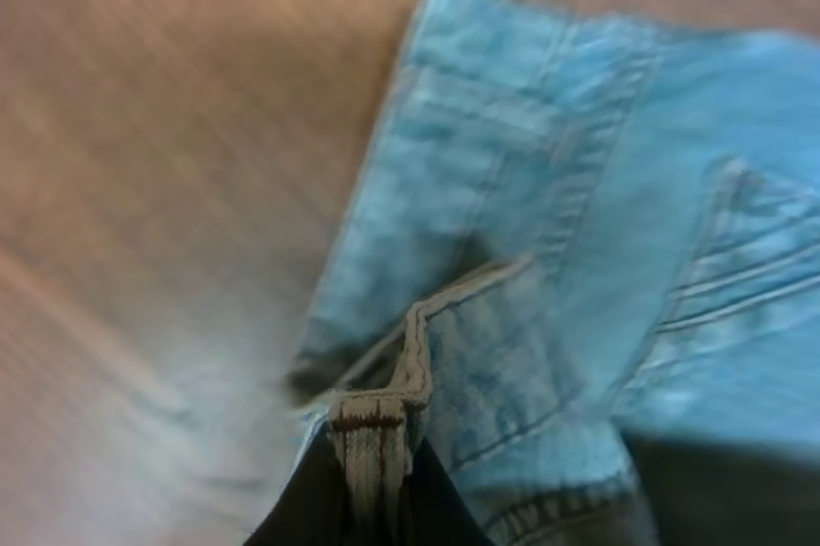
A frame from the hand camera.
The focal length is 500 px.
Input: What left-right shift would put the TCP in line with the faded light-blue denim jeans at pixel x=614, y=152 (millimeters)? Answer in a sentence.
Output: The horizontal offset in the image from the tool tip to the faded light-blue denim jeans at pixel x=614, y=152 is 73 millimeters right.
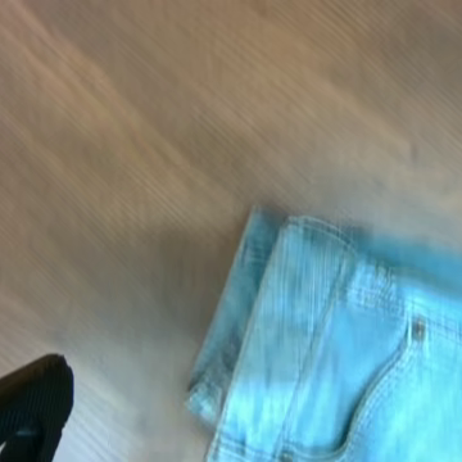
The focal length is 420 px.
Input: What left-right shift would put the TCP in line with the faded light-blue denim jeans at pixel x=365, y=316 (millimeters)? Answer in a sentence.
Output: The horizontal offset in the image from the tool tip to the faded light-blue denim jeans at pixel x=365, y=316 is 68 millimeters right.
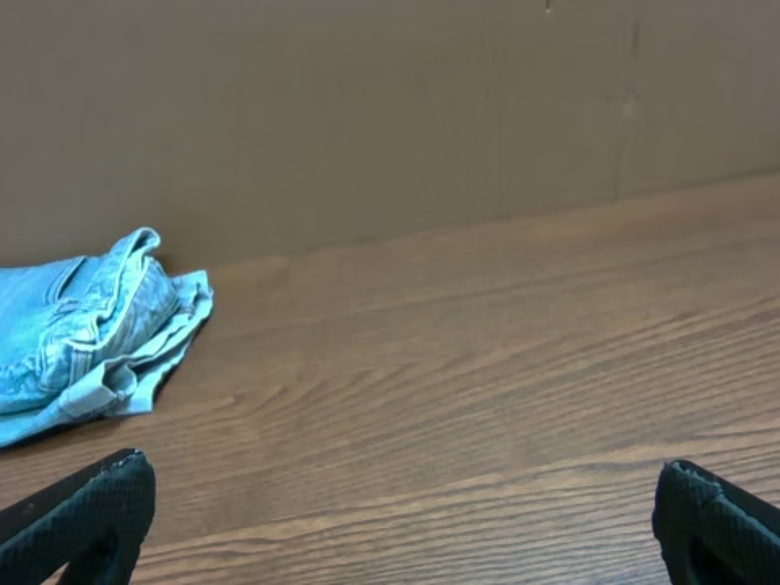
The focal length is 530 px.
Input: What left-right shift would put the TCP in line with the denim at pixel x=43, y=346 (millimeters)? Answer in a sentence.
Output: The horizontal offset in the image from the tool tip to the denim at pixel x=43, y=346 is 288 millimeters left.
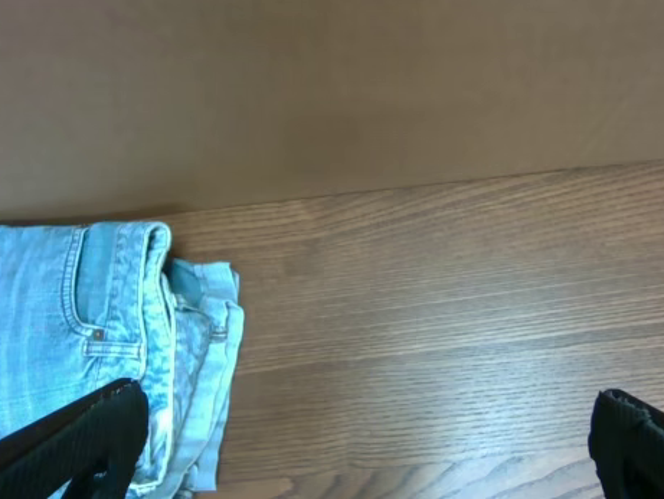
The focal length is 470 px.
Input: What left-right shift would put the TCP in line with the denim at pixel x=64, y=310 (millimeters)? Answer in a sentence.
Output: The horizontal offset in the image from the tool tip to the denim at pixel x=64, y=310 is 263 millimeters left.
